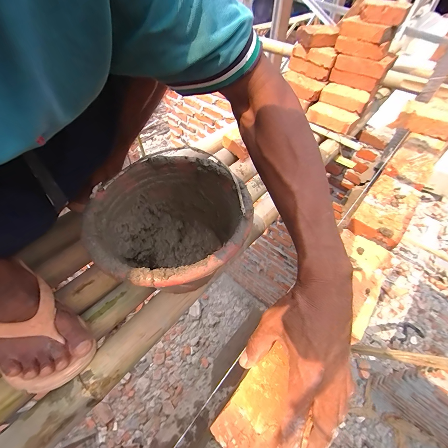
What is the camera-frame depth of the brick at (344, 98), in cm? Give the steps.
Edge pixels: (321, 91), (368, 104)
Physical size across the view ≈ 17.7 cm
Apparent size = √((368 − 321)² + (104 − 91)²) = 49 px
Focal length ≈ 240 px
Depth = focal length × physical size / apparent size = 240 × 17.7 / 49 = 86.7 cm
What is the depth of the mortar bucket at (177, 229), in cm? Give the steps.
Edge pixels: (81, 222), (253, 222)
Physical size across the view ≈ 29.8 cm
Apparent size = 253 − 81 = 172 px
Depth = focal length × physical size / apparent size = 240 × 29.8 / 172 = 41.6 cm
